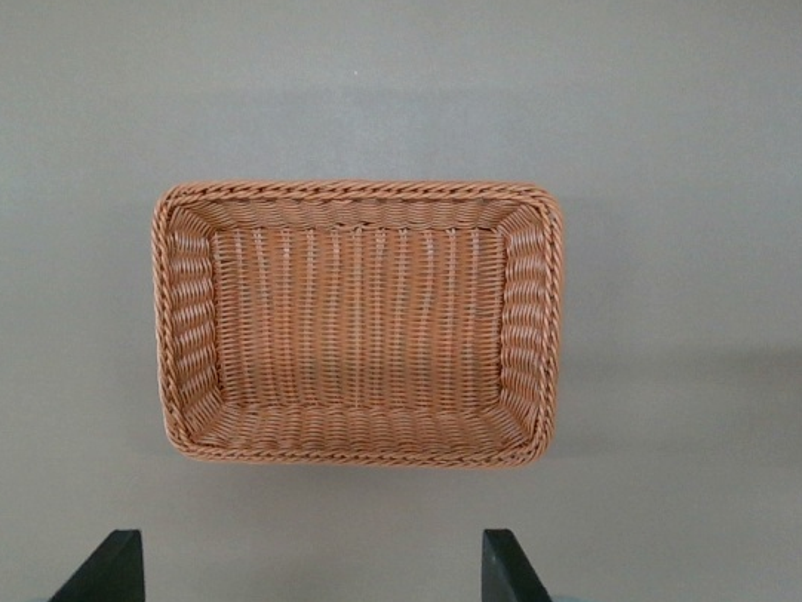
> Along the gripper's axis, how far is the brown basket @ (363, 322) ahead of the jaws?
~0.390 meters
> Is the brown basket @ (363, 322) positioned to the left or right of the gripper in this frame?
right
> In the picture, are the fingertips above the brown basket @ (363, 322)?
no
